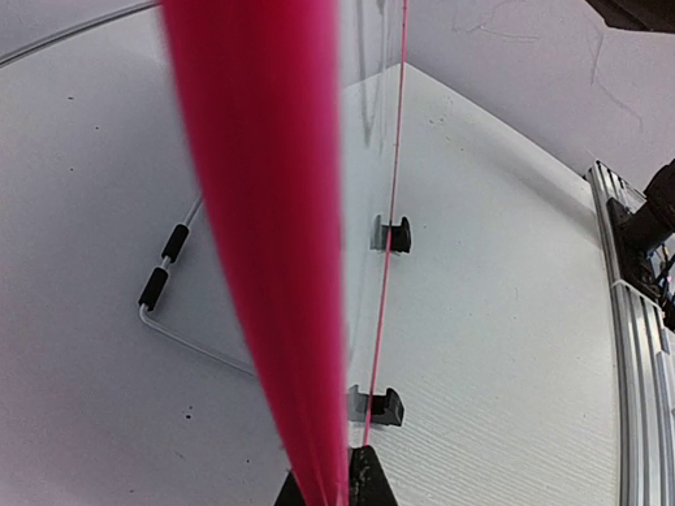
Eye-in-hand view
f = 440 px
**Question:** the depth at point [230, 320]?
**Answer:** approx. 27.5 cm

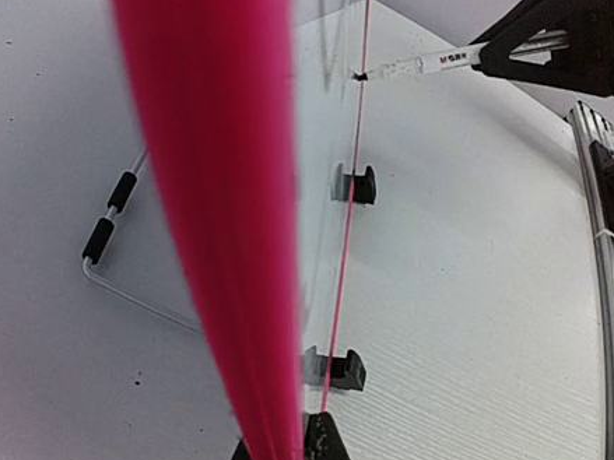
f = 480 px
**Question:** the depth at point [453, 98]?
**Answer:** approx. 54.4 cm

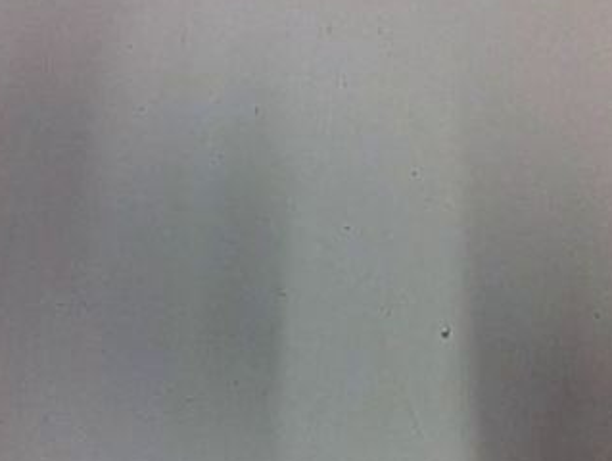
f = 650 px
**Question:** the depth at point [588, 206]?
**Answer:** approx. 29.7 cm

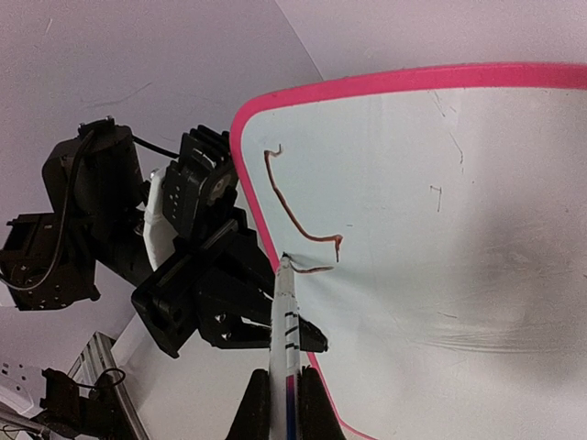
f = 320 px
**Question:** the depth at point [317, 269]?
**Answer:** approx. 14.1 cm

